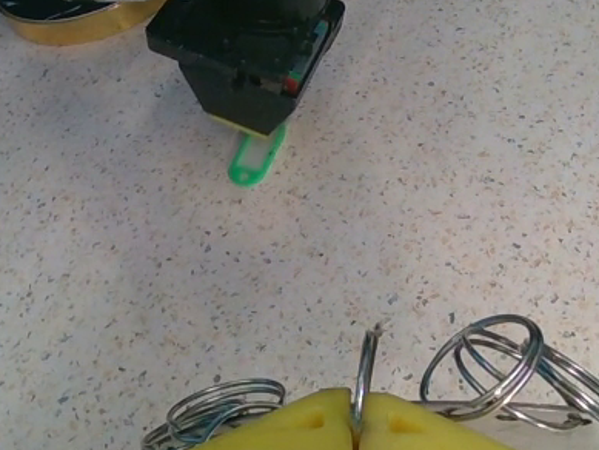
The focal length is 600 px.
I'd like the distance from the camera to the surface at 405,244. A rough figure will do. Tell me briefly.
Answer:
I'd say 12 inches.
How much is the distance from the surface at 137,327 to the surface at 240,190? A rough figure will do. Tell me briefly.
Answer:
Looks like 4 inches.
What distance is there between the surface at 552,174 and the surface at 314,284? A rough figure will do. Tell me briefly.
Answer:
That's roughly 5 inches.
Could you figure out which of the surface at 240,190 and the surface at 541,302 is farther away? Tell me briefly.
Answer:
The surface at 240,190 is the more distant one.
Along the viewing direction, how far away is the surface at 314,284? A rough figure will do. Tell me briefly.
Answer:
It's roughly 12 inches from the lens.
what is distance between the surface at 245,110 and the surface at 405,244
A rough figure will do. Tell me briefly.
Answer:
Roughly 4 inches.
Could you estimate how far the surface at 552,174 is from the camera? A rough figure will do. Tell me briefly.
Answer:
I'd estimate 12 inches.
distance camera the surface at 245,110
A rough figure will do. Tell me briefly.
Answer:
I'd say 12 inches.
